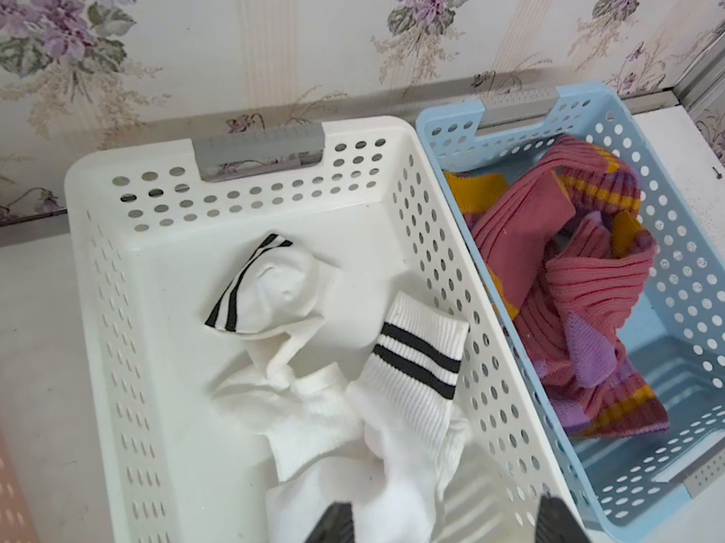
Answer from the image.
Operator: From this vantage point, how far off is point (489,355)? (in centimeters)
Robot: 29.5 centimeters
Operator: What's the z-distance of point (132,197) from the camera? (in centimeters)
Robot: 31.8 centimeters
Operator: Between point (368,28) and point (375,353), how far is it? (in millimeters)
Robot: 227 millimeters
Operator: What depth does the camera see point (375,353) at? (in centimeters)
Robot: 34.8 centimeters
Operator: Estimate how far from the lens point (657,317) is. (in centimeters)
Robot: 40.1 centimeters
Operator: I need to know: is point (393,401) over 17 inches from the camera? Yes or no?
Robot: no
